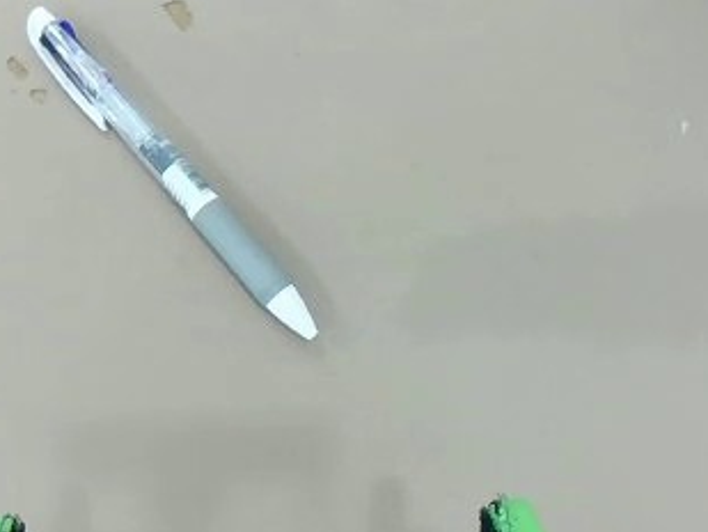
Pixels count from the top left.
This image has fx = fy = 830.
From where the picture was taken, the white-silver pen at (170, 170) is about 24 centimeters away.
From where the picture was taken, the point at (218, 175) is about 25 centimeters away.
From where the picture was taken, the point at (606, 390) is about 24 centimeters away.
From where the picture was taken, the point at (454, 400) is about 24 centimeters away.
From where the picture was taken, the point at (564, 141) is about 25 centimeters away.
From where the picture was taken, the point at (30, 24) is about 25 centimeters away.
